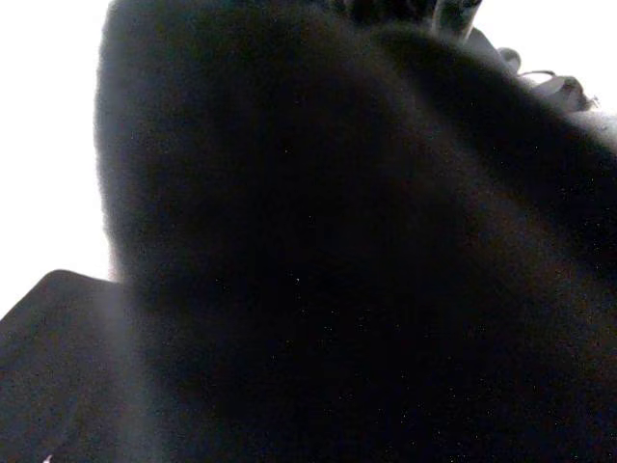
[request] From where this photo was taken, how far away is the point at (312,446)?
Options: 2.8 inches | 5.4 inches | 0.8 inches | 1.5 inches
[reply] 2.8 inches
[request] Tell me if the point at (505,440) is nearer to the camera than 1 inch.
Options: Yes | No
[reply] No
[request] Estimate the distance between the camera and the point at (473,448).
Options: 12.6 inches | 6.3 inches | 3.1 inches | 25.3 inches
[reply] 3.1 inches
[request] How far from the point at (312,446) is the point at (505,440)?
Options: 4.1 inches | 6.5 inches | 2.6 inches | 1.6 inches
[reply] 1.6 inches
